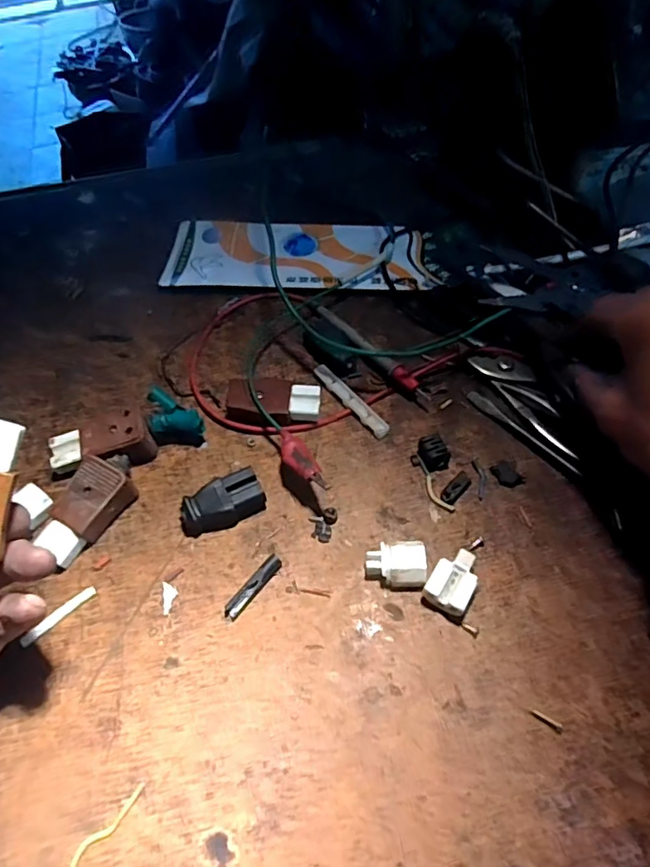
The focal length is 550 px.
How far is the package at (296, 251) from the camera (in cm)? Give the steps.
Edge pixels: (161, 275), (437, 280)
Actual size ≈ 22.5 cm
Size in the image = sqrt((437 - 161)^2 + (280 - 275)^2) = 276 px
Depth = focal length * actual size / size in the image = 550 * 22.5 / 276 = 44.8 cm
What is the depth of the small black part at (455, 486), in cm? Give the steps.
Edge pixels: (467, 474), (443, 502)
Actual size ≈ 2.1 cm
Size in the image = sqrt((467 - 443)^2 + (502 - 474)^2) = 37 px
Depth = focal length * actual size / size in the image = 550 * 2.1 / 37 = 31.2 cm
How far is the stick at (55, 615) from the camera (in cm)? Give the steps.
Edge pixels: (21, 644), (94, 587)
Actual size ≈ 4.9 cm
Size in the image = sqrt((94 - 21)^2 + (644 - 587)^2) = 93 px
Depth = focal length * actual size / size in the image = 550 * 4.9 / 93 = 29.0 cm
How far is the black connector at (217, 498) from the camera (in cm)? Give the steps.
Edge pixels: (180, 520), (263, 490)
Actual size ≈ 5.1 cm
Size in the image = sqrt((263 - 180)^2 + (520 - 490)^2) = 88 px
Depth = focal length * actual size / size in the image = 550 * 5.1 / 88 = 31.9 cm
